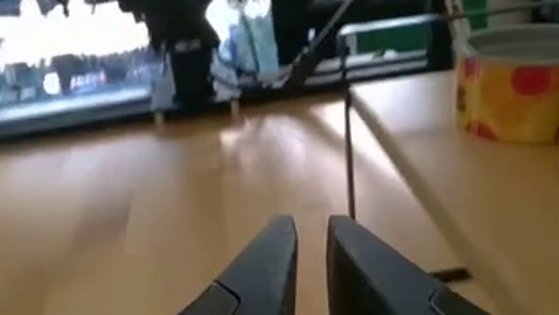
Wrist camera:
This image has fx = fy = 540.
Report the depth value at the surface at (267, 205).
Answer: ~19.4in
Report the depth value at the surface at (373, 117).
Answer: ~10.7in
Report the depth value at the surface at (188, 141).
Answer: ~26.0in
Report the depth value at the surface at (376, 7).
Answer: ~38.5in
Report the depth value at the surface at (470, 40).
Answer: ~9.8in
